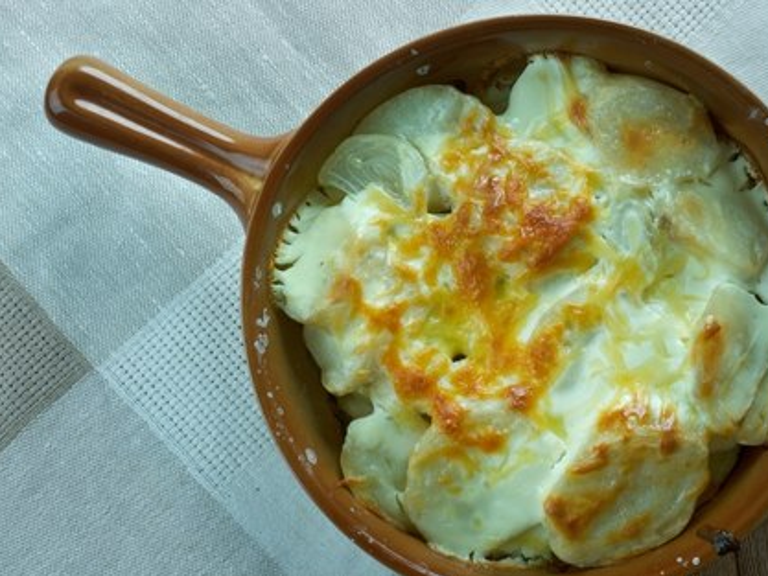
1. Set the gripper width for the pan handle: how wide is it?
21 mm.
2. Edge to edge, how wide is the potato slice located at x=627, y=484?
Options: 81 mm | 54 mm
54 mm
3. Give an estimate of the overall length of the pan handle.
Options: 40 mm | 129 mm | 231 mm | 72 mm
72 mm
